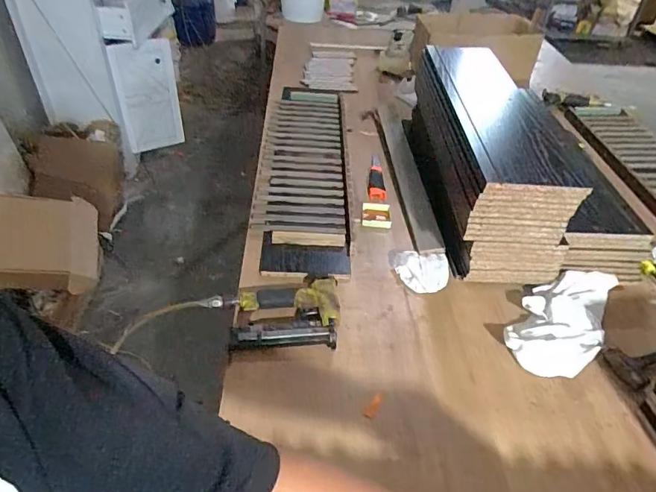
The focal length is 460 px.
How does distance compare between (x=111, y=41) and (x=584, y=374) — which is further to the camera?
(x=111, y=41)

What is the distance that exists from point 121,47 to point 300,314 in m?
1.925

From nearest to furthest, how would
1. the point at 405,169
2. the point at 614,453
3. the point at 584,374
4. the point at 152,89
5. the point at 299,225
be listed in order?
1. the point at 614,453
2. the point at 584,374
3. the point at 299,225
4. the point at 405,169
5. the point at 152,89

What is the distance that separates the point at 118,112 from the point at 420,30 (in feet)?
5.310

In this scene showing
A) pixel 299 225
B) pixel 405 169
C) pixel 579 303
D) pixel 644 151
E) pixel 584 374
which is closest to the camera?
pixel 584 374

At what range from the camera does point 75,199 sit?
1956 mm

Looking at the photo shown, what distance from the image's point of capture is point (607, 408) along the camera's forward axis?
709 mm

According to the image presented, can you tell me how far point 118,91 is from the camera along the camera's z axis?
234.5 cm

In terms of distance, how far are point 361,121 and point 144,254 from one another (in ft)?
4.270

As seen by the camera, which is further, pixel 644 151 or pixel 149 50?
pixel 149 50

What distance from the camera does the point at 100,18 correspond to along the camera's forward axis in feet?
6.631

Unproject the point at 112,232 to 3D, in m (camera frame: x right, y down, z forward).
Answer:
(-1.025, -0.062, 2.166)

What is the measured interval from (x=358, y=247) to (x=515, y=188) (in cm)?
34.4

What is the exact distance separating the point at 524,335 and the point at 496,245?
6.63 inches

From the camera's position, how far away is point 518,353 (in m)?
0.781

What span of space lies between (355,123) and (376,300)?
2.479 feet

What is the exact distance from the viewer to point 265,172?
1136 millimetres

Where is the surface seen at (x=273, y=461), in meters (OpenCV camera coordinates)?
(-0.038, 0.150, 0.318)

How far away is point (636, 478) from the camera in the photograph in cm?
64.2

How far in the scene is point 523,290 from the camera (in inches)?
35.99

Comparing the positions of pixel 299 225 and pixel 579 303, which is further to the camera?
pixel 299 225

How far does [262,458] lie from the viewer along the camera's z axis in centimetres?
31.4

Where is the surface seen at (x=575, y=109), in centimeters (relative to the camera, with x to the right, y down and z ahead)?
(88.3, -48.5, 162.6)
